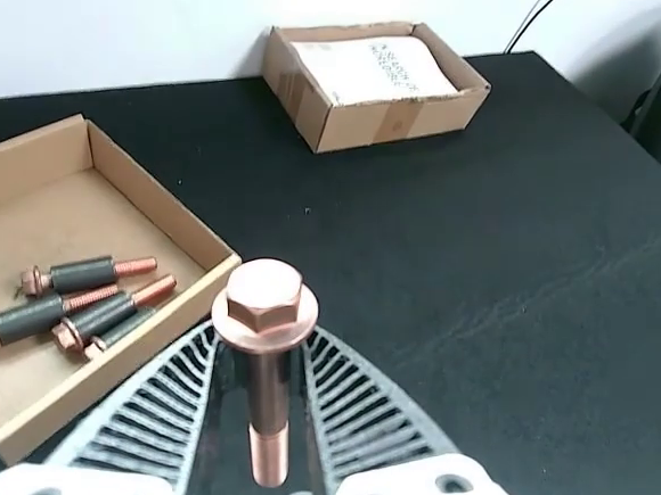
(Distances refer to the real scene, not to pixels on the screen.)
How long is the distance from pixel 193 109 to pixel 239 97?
0.065 meters

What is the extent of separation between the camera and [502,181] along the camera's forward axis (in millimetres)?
626

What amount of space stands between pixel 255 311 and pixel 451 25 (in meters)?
0.739

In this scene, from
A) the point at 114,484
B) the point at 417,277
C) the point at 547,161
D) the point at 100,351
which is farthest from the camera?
the point at 547,161

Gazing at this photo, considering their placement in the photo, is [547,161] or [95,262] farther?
[547,161]

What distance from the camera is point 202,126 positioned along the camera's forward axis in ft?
1.853

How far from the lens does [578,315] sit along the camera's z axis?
0.504 m

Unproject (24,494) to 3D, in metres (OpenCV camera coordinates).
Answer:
(-0.044, 0.036, 0.073)

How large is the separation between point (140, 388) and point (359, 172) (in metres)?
0.492

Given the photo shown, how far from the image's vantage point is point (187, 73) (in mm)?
596

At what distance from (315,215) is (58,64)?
304 millimetres

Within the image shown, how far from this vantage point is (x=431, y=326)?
457 mm

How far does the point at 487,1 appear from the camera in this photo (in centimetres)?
74.2

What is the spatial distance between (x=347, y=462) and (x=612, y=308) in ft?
1.691

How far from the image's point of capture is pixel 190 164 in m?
0.518

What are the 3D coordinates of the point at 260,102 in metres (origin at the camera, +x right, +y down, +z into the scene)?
(-0.085, -0.175, 0.621)

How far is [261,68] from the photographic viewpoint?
0.645 metres

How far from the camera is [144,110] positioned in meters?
0.561

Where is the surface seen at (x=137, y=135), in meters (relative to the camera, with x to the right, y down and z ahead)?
(-0.200, -0.116, 0.530)

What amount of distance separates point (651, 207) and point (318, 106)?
0.443 meters

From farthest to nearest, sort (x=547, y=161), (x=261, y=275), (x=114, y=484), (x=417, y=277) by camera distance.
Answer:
1. (x=547, y=161)
2. (x=417, y=277)
3. (x=261, y=275)
4. (x=114, y=484)

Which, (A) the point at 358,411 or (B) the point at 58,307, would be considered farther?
(B) the point at 58,307

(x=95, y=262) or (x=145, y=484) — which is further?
(x=95, y=262)
